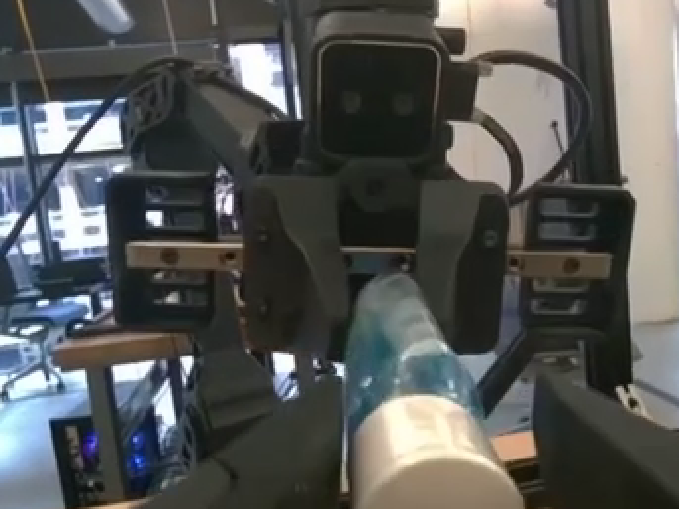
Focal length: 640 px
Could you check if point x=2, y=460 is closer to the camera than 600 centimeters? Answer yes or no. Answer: Yes
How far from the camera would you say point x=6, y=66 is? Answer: 430.1 centimeters
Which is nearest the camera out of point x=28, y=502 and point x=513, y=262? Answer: Point x=513, y=262
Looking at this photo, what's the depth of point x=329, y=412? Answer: 8.9 centimeters
